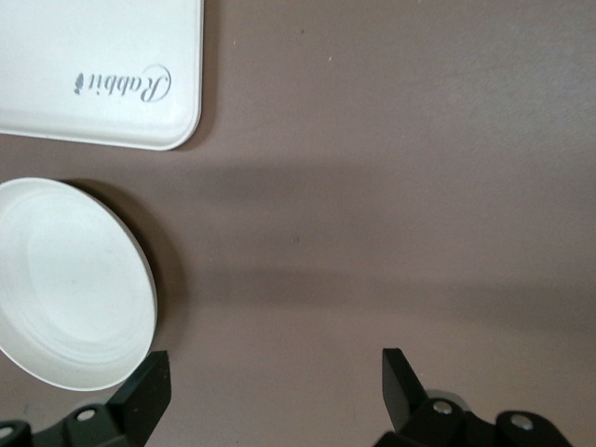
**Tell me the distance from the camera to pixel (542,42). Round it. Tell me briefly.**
21 centimetres, roughly.

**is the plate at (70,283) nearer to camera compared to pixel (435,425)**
No

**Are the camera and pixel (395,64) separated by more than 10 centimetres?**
Yes

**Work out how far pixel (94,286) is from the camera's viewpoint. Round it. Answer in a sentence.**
I'd say 33 centimetres.

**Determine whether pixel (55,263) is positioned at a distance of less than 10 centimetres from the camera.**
No

